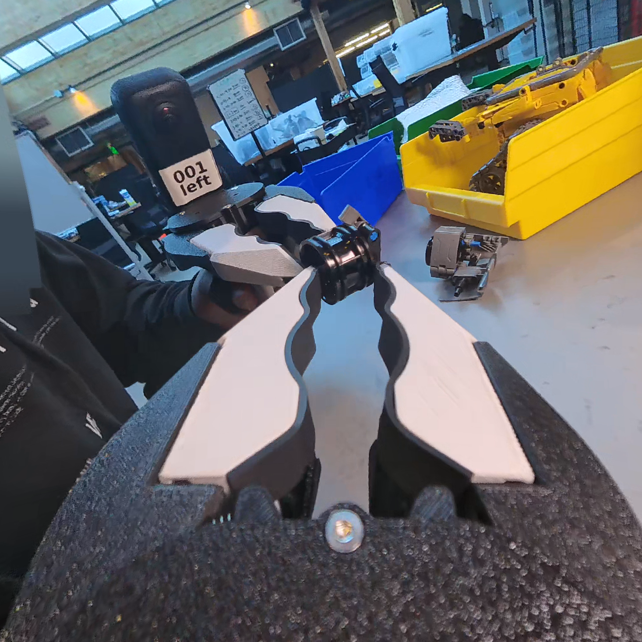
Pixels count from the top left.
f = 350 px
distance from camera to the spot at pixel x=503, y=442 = 2.6 inches
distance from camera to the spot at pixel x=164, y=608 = 1.9 inches
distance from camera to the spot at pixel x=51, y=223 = 101.0 inches
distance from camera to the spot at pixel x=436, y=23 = 130.3 inches
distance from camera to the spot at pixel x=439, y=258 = 12.8 inches
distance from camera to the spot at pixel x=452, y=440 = 2.7 inches
